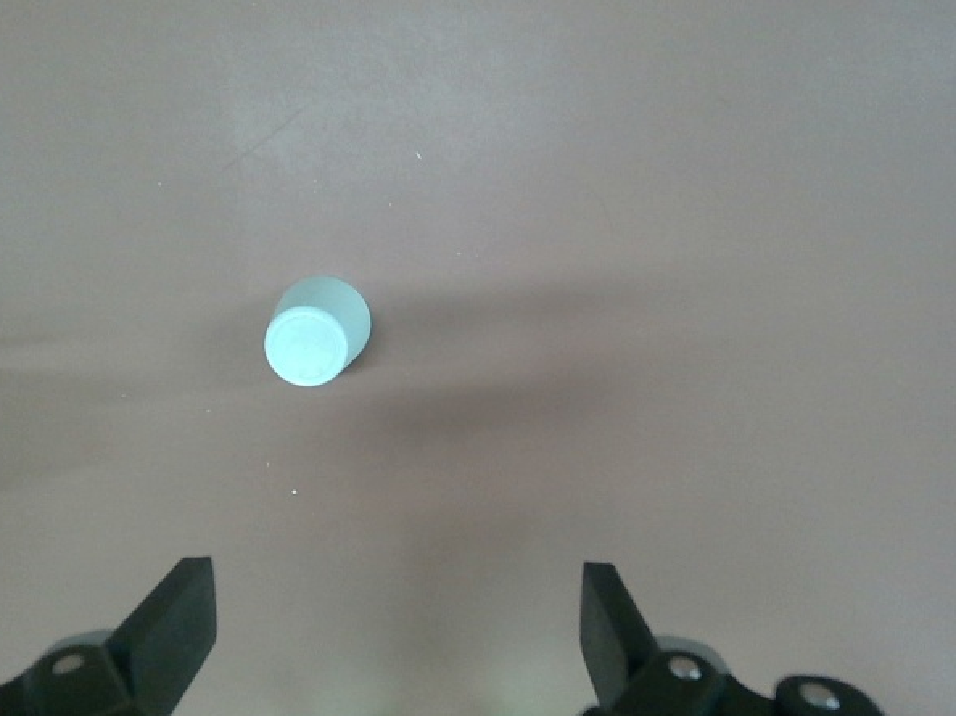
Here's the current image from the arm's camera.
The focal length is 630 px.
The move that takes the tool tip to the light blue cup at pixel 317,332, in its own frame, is 72mm to the left, 42mm up and 262mm forward.
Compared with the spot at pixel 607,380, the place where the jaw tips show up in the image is lower.
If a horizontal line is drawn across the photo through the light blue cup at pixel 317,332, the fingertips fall below it.
